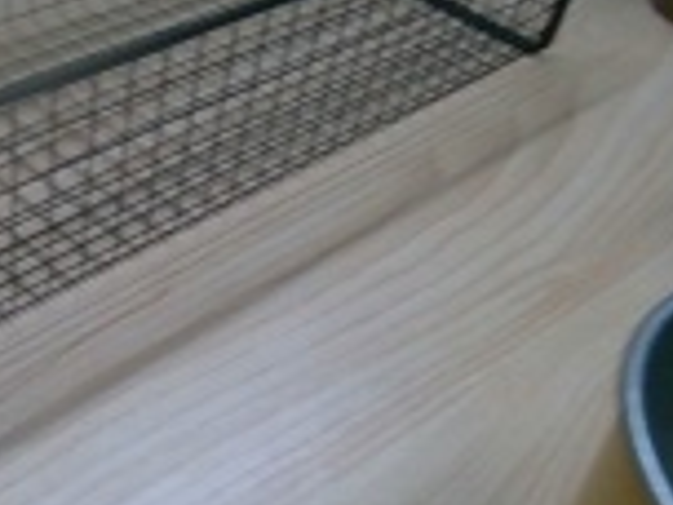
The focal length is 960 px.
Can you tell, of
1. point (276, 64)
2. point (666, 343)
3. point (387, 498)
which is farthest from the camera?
point (276, 64)

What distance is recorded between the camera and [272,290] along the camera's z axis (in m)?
0.31

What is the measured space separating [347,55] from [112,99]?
0.11m

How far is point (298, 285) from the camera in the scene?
31.6cm

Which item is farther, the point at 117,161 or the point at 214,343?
the point at 117,161

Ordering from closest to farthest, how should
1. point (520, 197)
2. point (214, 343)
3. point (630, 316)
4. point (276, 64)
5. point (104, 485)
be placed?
point (104, 485)
point (214, 343)
point (630, 316)
point (520, 197)
point (276, 64)

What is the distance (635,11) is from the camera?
52.9cm

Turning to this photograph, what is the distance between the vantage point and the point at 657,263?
0.37 meters

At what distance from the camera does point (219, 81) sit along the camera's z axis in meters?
0.40

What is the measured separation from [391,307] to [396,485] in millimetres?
70

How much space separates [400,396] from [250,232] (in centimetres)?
8.0

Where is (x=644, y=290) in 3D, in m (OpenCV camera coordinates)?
(0.100, 0.014, 0.355)

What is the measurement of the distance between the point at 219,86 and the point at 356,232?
0.315 feet

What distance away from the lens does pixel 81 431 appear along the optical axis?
9.83 inches

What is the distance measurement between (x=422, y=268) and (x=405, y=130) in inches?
3.28

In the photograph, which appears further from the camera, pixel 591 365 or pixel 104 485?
pixel 591 365

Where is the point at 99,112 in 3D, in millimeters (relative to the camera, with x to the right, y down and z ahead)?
(-91, -54, 366)

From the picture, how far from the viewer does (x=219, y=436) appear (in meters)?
0.26

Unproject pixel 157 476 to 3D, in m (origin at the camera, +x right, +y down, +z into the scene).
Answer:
(-0.046, 0.059, 0.245)

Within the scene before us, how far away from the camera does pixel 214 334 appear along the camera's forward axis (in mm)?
290

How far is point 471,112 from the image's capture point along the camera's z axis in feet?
1.38

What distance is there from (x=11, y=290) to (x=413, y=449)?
12.8 cm

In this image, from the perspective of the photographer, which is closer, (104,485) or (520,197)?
(104,485)
